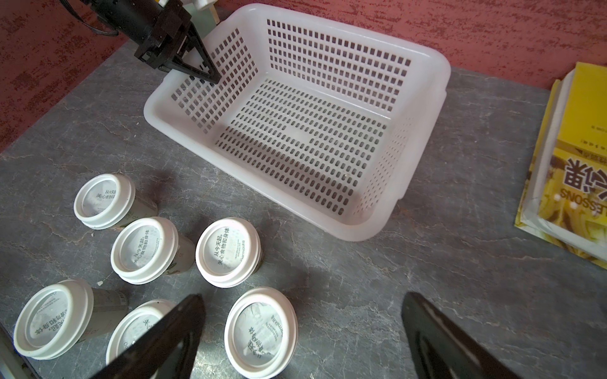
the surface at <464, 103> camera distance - 36.4 cm
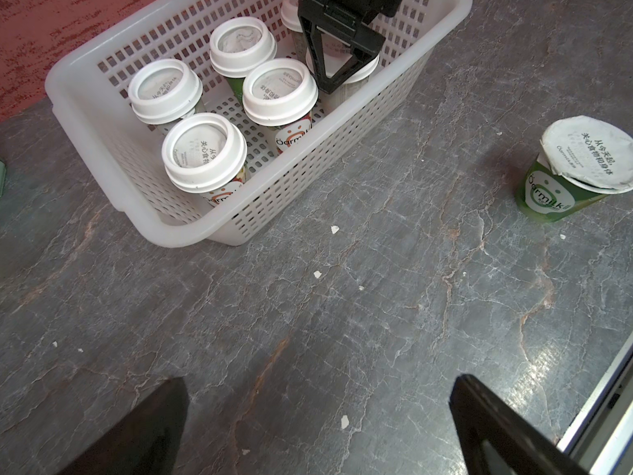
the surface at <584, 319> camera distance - 22.8 cm
